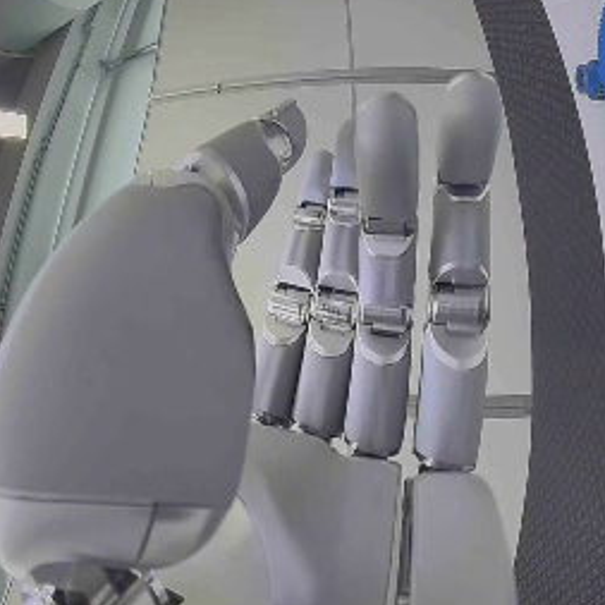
Input: i need the depth for the spot at (x=27, y=194)
Output: 1.16 m.
Input: How far into the scene is the spot at (x=56, y=182), counting from the camera?
Output: 1.31 m.
Input: Guess how far the spot at (x=115, y=173) is from the lens.
Output: 1.32 m.
Input: Let me know the depth of the spot at (x=214, y=82).
Output: 1.05 m.
Input: In terms of depth, which comes first from the camera: the spot at (x=68, y=80) or the spot at (x=390, y=41)?
Output: The spot at (x=390, y=41).
Input: distance from camera to the spot at (x=92, y=72)?
Output: 1.37 m.
